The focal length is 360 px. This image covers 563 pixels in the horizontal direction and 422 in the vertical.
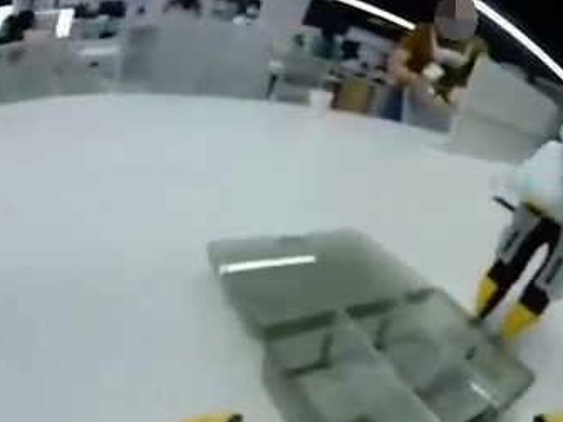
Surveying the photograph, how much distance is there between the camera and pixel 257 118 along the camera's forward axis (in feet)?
2.992

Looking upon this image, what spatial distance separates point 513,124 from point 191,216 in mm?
1352

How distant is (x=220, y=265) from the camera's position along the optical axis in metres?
0.286

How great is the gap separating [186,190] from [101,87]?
1.413m

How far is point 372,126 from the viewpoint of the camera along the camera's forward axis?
117.8 centimetres

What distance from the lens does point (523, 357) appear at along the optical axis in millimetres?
264

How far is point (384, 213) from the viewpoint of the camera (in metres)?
0.512

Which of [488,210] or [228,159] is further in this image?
[488,210]

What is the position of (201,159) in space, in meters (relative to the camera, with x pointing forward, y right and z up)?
(0.569, -0.132, 0.084)

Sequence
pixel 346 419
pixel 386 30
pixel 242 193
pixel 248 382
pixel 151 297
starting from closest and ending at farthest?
pixel 346 419
pixel 248 382
pixel 151 297
pixel 242 193
pixel 386 30

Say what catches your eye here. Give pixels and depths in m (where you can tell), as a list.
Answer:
- box [367,364]: 0.202 m
- table [32,263]

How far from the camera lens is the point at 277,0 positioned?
164.67 inches

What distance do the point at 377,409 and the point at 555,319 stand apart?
0.311 meters

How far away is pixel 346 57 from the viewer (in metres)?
4.273

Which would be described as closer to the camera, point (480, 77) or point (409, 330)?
point (409, 330)

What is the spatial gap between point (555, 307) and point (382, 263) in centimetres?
27.1

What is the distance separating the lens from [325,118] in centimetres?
111.3

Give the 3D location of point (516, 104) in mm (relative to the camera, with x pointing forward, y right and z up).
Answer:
(1153, 893, 469)
